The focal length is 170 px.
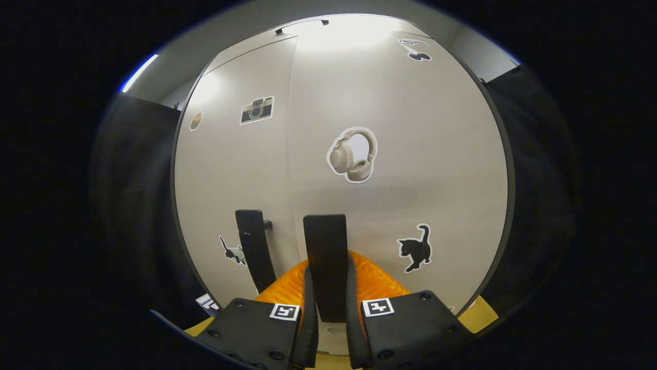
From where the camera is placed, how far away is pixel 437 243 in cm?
13.1

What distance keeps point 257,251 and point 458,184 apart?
0.690ft

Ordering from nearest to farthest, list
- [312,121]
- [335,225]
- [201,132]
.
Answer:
[335,225]
[312,121]
[201,132]

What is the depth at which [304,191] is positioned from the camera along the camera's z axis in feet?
0.509

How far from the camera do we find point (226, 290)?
20.8 cm

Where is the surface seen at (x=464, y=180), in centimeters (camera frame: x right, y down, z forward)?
(13.4, -0.9, 12.3)

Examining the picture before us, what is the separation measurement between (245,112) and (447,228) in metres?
0.281

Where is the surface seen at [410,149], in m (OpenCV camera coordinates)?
(0.074, -0.041, 0.134)

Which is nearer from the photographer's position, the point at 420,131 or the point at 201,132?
the point at 420,131

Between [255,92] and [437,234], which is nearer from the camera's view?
[437,234]

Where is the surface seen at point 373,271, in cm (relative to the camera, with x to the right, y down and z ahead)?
(3.3, 6.9, 10.4)

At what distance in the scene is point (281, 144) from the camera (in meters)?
0.165

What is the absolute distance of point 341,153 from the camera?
146 mm

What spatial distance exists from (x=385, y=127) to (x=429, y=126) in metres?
0.046

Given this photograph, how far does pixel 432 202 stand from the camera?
0.131 metres

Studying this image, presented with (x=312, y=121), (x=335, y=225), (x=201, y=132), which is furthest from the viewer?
(x=201, y=132)

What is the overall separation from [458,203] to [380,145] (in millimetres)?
102

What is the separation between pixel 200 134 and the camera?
18.8 cm

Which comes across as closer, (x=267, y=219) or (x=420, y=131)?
(x=420, y=131)

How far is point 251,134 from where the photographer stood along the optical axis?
6.72 inches

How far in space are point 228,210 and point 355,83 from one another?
230 millimetres

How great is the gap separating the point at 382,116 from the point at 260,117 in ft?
0.454

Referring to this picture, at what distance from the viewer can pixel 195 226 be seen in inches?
7.94
